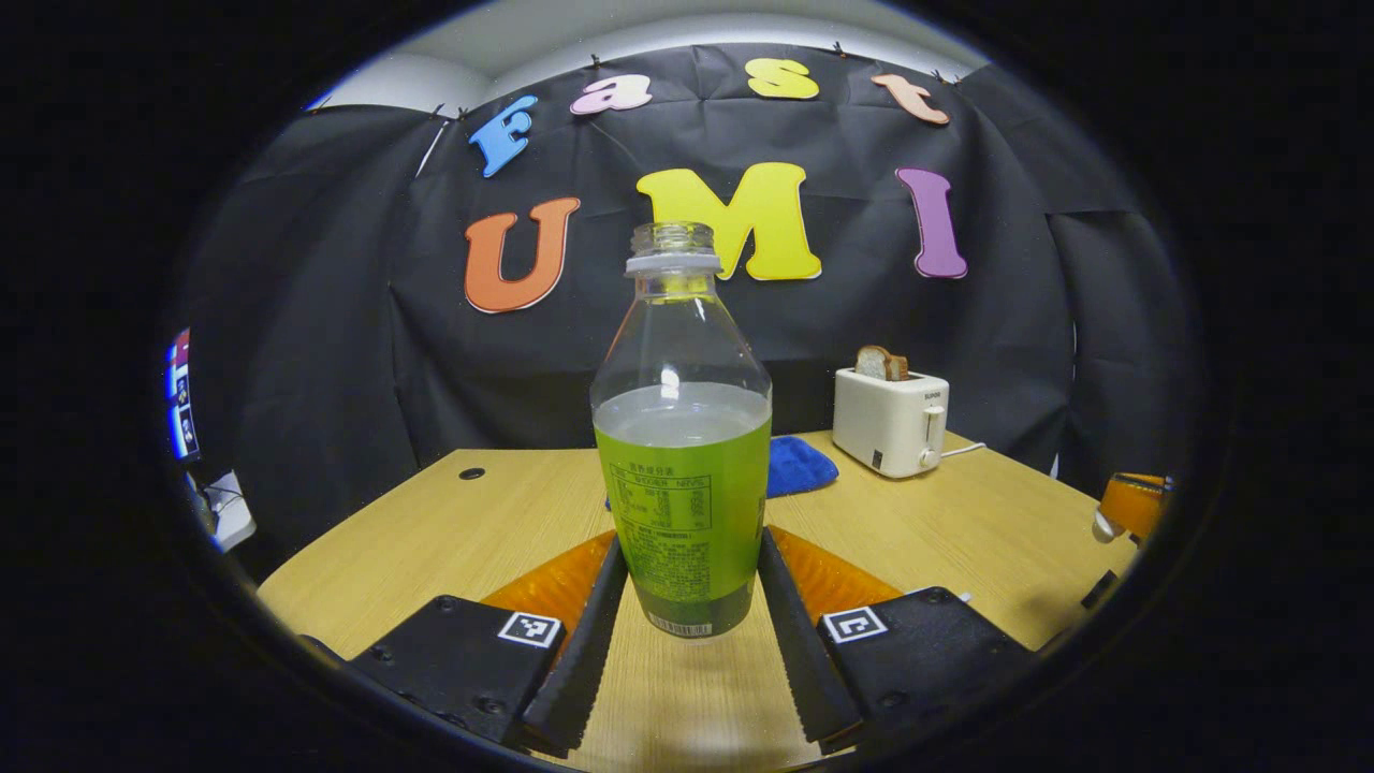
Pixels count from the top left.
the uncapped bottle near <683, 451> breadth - 5 centimetres.
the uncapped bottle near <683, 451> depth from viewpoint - 9 centimetres.
